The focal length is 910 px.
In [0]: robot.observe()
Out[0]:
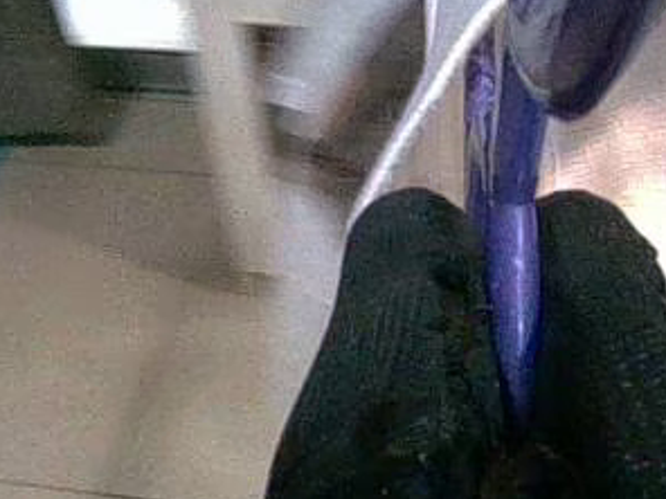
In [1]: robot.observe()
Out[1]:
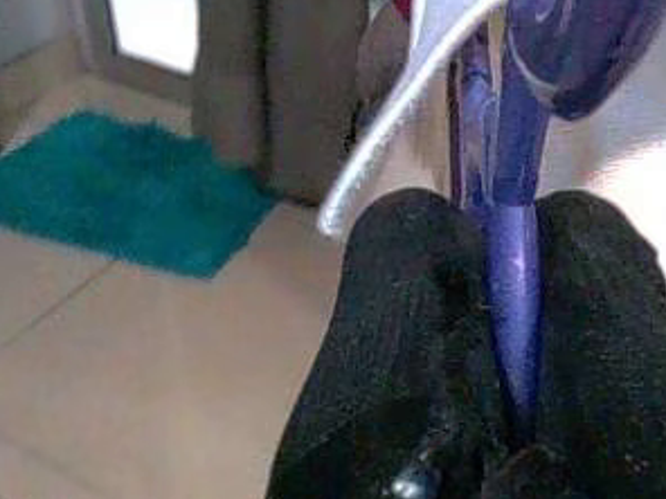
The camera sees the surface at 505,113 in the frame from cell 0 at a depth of 7.7 cm.
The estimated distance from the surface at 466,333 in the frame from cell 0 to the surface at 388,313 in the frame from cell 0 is 0.6 cm.
